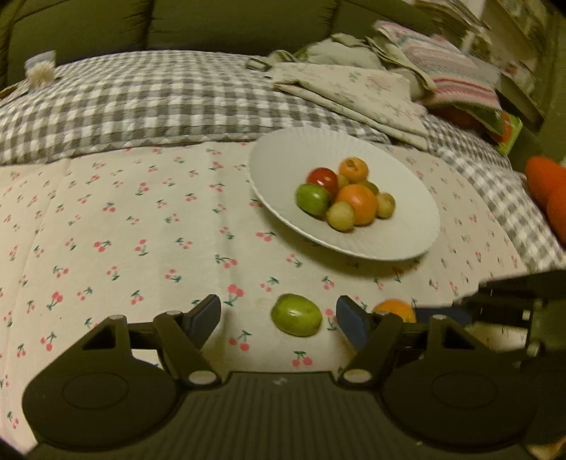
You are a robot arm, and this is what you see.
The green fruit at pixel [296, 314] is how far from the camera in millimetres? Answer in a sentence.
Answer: It's 171 millimetres away.
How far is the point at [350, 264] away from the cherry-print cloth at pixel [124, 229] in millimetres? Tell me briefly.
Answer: Estimated: 209 millimetres.
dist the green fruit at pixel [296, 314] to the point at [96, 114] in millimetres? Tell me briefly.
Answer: Roughly 348 millimetres.
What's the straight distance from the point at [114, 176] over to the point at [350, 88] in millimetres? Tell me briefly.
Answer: About 468 millimetres.
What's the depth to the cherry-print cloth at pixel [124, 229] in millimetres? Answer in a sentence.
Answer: It's 211 millimetres away.
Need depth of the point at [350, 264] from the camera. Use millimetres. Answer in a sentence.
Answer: The point at [350, 264] sits about 233 millimetres away.
